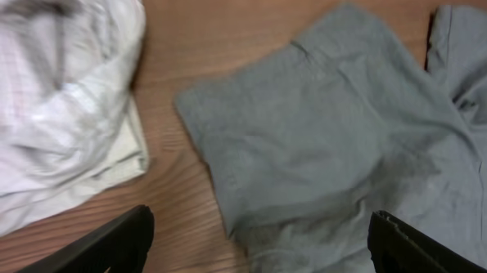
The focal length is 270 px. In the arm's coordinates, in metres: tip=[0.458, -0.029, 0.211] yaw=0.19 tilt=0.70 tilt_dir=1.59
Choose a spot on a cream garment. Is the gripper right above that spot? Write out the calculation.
Cream garment: at (74, 151)
Where the gripper would land: (234, 198)
Gap right in the image ~ -0.142 m
Gap up in the image ~ 0.041 m
Image right, in the arm's axes = (cos(yaw), sin(yaw)) = (cos(0.19), sin(0.19)) = (0.982, 0.189)
Image up, in the arm's axes = (-sin(yaw), cos(yaw)) = (-0.189, 0.982)
Move = gap right * image right + gap up * image up = -0.142 * (0.982, 0.189) + 0.041 * (-0.189, 0.982) = (-0.147, 0.013) m
Goal = tip + move = (0.458, -0.029) + (-0.147, 0.013) = (0.311, -0.016) m
Length of the move = sqrt((-0.147)**2 + 0.013**2) = 0.148 m
Lined up (within 0.02 m)? 0.148 >= 0.02, so no
